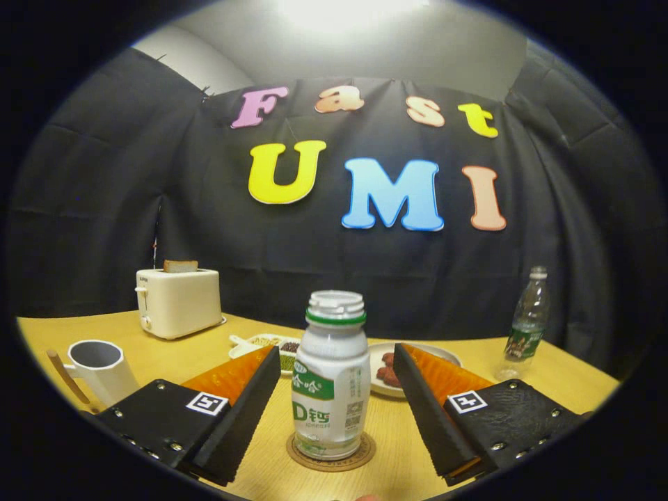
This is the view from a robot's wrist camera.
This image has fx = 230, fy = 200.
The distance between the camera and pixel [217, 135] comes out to 102.7 centimeters.
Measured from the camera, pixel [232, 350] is 37.0 centimeters away.
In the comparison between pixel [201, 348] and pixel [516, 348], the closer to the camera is pixel [516, 348].
